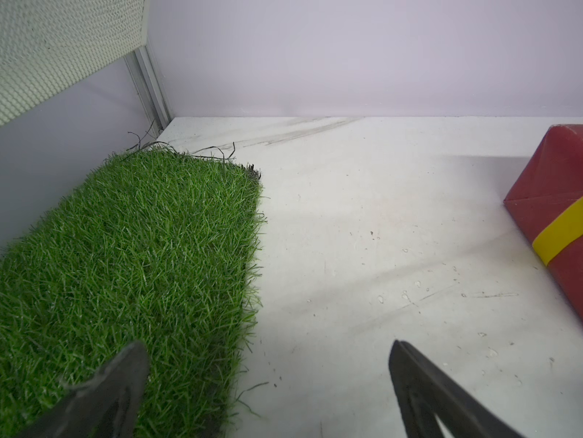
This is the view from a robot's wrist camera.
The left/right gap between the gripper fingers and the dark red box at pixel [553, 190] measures 0.211m right.
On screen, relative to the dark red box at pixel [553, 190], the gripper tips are lower.
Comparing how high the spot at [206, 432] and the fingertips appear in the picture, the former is lower.
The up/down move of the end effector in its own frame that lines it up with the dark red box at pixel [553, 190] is 0.021m up.
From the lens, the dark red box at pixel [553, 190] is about 0.184m away.
